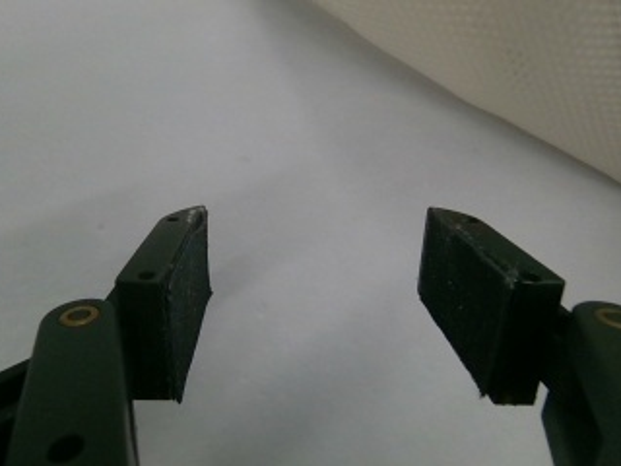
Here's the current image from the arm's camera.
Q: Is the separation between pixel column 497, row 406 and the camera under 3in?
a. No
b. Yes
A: a
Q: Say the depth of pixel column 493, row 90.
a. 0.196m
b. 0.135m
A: a
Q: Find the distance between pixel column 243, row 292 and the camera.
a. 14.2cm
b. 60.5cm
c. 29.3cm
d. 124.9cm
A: a
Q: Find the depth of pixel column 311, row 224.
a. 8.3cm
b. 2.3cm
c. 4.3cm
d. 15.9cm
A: d
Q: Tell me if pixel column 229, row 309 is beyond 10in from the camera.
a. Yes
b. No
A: b
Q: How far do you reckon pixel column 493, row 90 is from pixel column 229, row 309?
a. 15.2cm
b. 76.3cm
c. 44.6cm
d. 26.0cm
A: a
